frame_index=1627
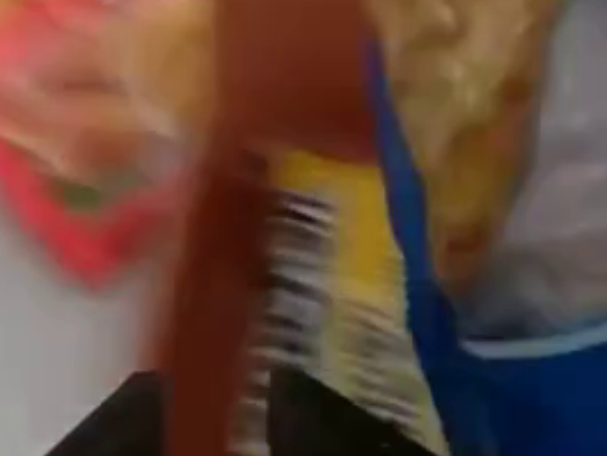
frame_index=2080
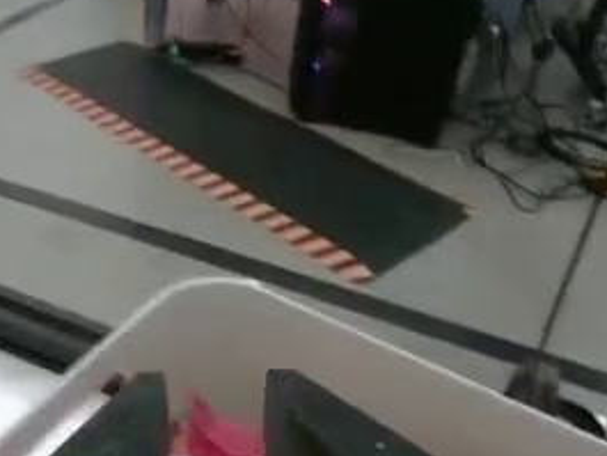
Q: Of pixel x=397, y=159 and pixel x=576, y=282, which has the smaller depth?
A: Pixel x=576, y=282
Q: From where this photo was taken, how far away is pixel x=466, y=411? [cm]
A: 20.4 centimetres
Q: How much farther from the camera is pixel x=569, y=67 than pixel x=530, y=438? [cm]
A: 249.5 centimetres
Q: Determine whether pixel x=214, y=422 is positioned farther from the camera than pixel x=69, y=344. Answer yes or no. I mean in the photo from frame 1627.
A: No
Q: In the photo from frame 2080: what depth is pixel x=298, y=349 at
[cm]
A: 21.7 centimetres
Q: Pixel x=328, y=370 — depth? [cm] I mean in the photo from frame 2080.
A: 21.6 centimetres
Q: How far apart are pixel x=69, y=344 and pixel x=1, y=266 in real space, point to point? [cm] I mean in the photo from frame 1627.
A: 2.9 centimetres
